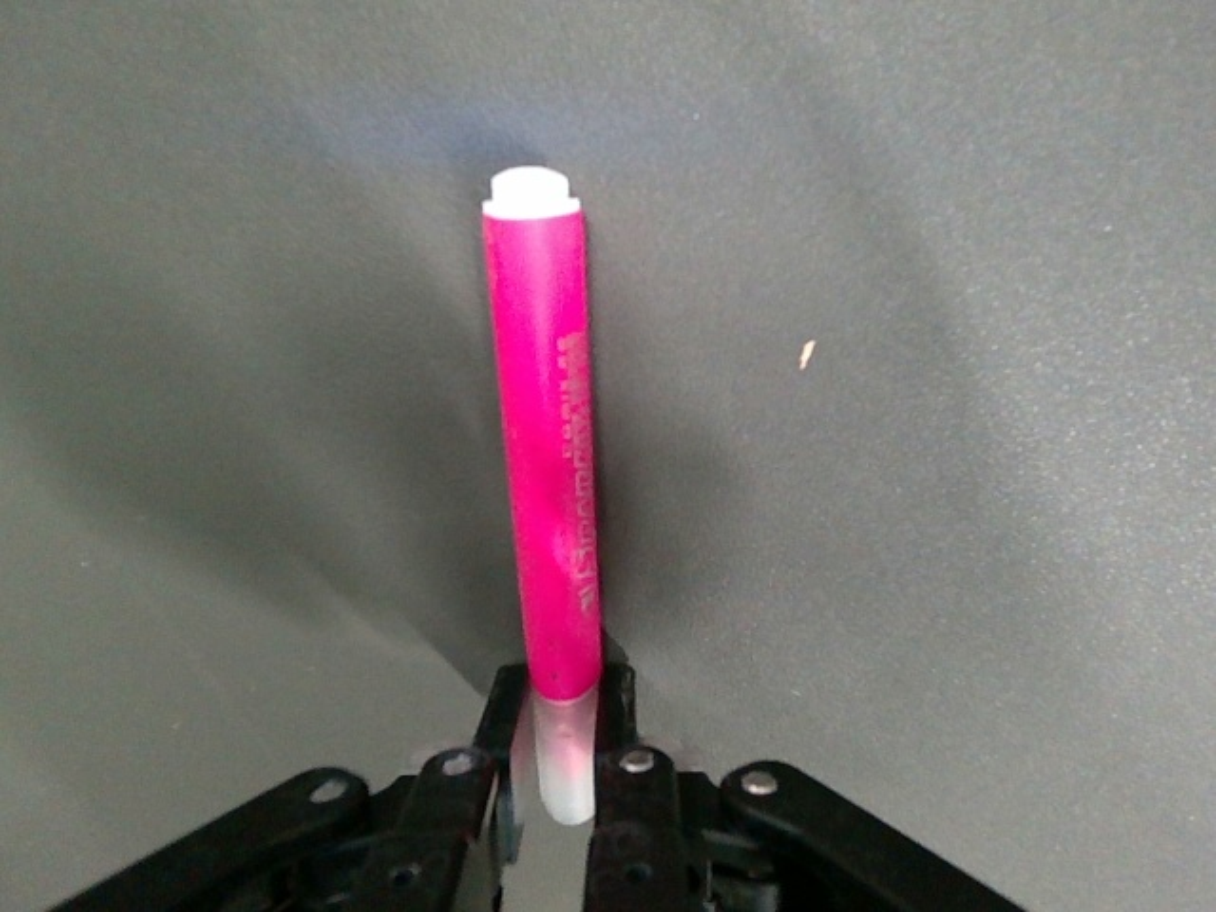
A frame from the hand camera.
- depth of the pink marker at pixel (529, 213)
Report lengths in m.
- around 0.109 meters
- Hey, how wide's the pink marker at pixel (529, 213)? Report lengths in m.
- around 0.015 meters
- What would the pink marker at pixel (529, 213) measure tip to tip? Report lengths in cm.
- around 9.9 centimeters
